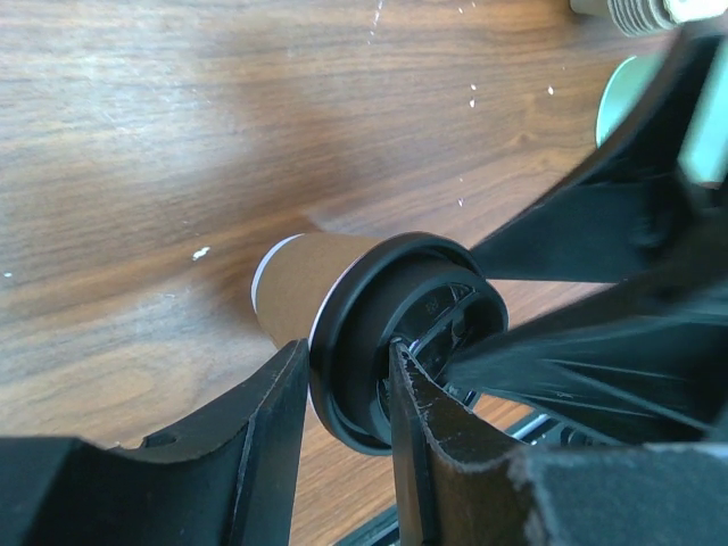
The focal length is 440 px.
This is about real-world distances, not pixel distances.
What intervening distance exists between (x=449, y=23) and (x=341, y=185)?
120 millimetres

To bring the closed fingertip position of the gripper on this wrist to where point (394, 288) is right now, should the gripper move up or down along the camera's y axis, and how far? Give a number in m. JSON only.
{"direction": "up", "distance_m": 0.020}

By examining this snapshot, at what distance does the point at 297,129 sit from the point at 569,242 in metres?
0.141

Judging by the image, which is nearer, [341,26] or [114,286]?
[114,286]

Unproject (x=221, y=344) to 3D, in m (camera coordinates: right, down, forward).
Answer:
(-0.078, 0.035, 0.229)

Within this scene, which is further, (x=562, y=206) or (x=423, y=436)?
(x=562, y=206)

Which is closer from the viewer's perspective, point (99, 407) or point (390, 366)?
point (390, 366)

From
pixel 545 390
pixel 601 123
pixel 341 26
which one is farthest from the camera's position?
pixel 601 123

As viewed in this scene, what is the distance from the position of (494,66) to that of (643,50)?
7.68 inches

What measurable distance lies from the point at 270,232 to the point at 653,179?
171 millimetres

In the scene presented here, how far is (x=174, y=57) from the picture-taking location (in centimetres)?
18.6

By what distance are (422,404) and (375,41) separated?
0.696 feet

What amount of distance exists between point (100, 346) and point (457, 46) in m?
0.255

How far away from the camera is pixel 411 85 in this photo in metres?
0.257

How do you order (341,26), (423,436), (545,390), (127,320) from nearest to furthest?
(423,436) → (545,390) → (127,320) → (341,26)

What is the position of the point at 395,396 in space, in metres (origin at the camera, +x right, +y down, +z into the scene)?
(0.006, 0.030, 0.110)

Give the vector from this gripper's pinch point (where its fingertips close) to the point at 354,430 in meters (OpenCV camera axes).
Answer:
(0.002, 0.031, 0.011)

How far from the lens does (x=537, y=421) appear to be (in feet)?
1.428

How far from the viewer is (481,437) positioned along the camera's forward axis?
0.241ft

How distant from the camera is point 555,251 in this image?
19.1 cm

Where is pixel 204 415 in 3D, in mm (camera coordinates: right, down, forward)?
(-32, 27, 84)

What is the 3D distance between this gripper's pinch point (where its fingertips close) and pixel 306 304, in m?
0.029

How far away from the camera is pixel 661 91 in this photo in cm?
14.6

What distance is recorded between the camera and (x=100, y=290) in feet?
0.627

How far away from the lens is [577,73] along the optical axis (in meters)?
0.342

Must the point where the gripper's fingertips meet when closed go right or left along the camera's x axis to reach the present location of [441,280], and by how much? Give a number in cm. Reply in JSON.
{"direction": "right", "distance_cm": 3.2}

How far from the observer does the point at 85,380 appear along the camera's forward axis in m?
0.196
